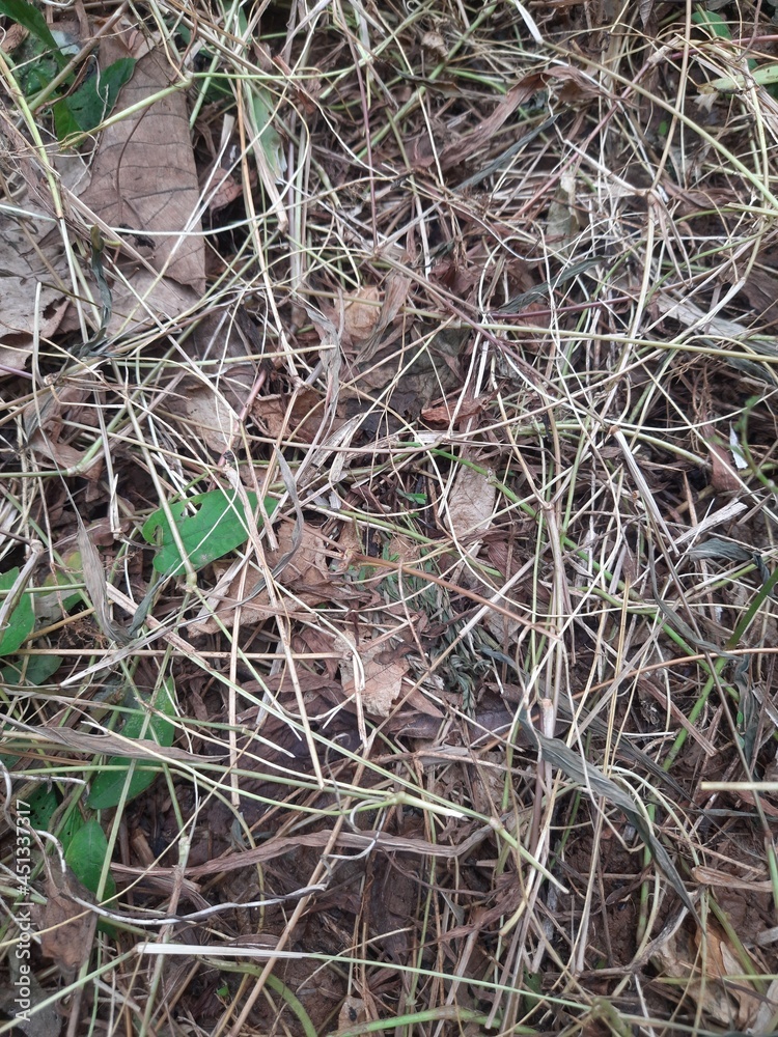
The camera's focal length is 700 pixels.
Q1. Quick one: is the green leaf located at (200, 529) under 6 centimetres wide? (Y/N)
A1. Y

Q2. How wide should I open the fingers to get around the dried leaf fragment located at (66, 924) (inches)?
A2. 0.8 inches

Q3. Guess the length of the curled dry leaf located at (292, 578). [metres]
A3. 0.063 metres

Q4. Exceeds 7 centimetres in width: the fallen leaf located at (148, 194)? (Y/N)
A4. N

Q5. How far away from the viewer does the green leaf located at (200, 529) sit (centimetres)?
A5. 28.6 centimetres

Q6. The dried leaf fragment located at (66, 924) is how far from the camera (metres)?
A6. 0.254 metres

